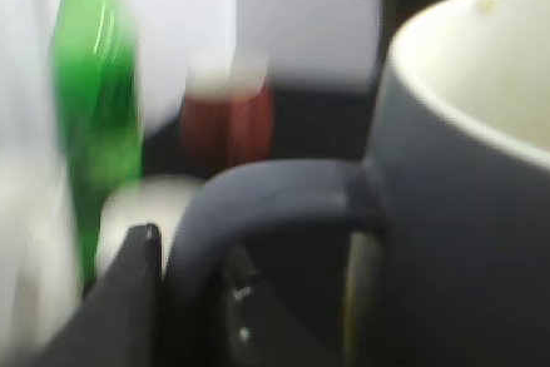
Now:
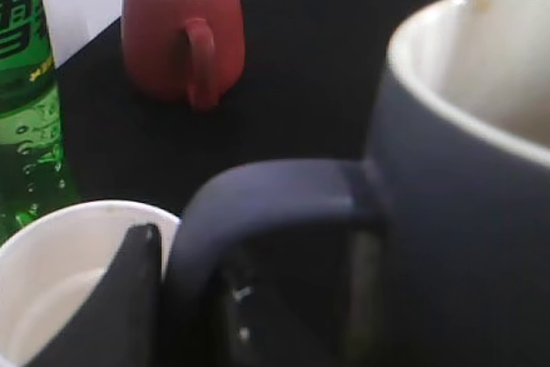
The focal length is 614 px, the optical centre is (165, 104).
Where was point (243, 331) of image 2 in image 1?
on the gripper
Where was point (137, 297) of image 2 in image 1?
on the gripper
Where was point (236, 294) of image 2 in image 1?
on the gripper
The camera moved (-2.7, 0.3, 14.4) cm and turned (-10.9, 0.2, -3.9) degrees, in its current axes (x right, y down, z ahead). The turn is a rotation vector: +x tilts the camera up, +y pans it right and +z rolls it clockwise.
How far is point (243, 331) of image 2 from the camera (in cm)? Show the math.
Same point in image 1: it moves with the camera, so can't triangulate
Estimated depth ≈ 8.3 cm
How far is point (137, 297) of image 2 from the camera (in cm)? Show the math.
Same point in image 1: it moves with the camera, so can't triangulate
Estimated depth ≈ 9.2 cm
